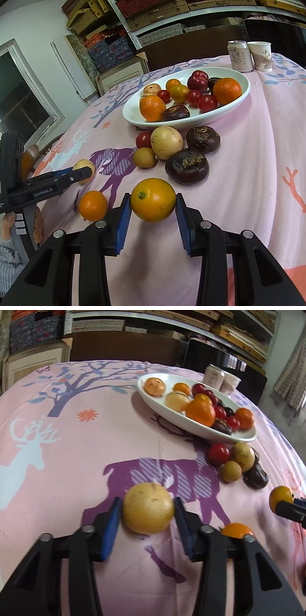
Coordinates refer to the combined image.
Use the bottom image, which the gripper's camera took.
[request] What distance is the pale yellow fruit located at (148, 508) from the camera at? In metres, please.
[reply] 0.102 m from the camera.
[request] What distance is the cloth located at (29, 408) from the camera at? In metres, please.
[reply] 0.192 m from the camera.
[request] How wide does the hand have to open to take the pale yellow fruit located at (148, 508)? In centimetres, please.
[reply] roughly 3.9 cm
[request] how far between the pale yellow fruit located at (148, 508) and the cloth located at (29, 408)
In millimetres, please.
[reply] Around 272 mm, point to point.
